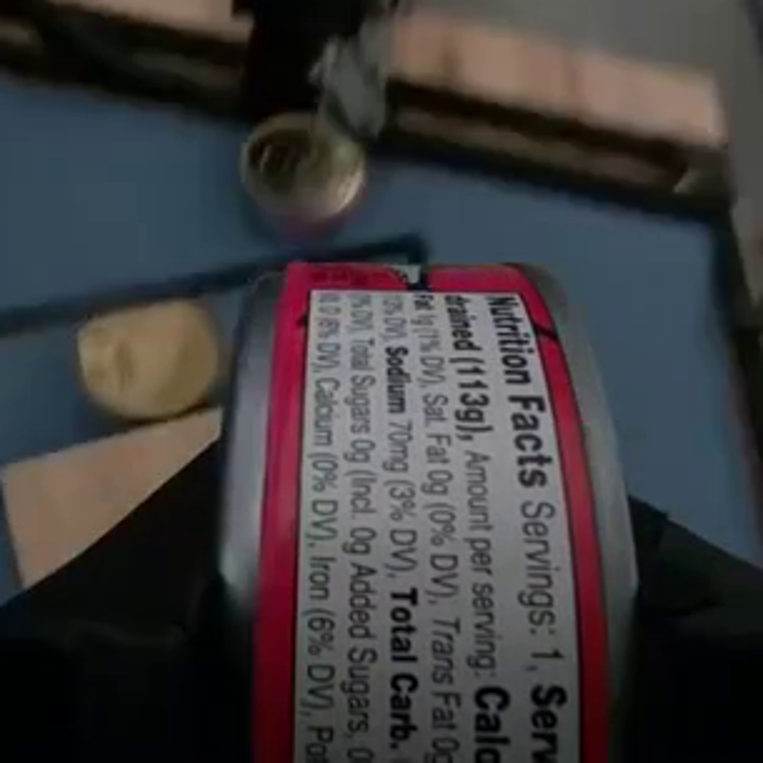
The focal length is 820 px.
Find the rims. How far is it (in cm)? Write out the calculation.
Location: (248, 519)
Opposite edges: (223, 512), (626, 512)
Size in the image = 626 − 223 = 403 px
Actual size ≈ 3.5 cm
Distance from the camera = focal length × actual size ÷ size in the image = 820 × 3.5 ÷ 403 = 7.1 cm
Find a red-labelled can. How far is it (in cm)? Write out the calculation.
Location: (426, 516)
Opposite edges: (223, 512), (626, 512)
Size in the image = 626 − 223 = 403 px
Actual size ≈ 3.5 cm
Distance from the camera = focal length × actual size ÷ size in the image = 820 × 3.5 ÷ 403 = 7.1 cm
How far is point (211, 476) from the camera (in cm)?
8.6
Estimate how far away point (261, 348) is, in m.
0.08
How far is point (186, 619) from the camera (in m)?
0.06
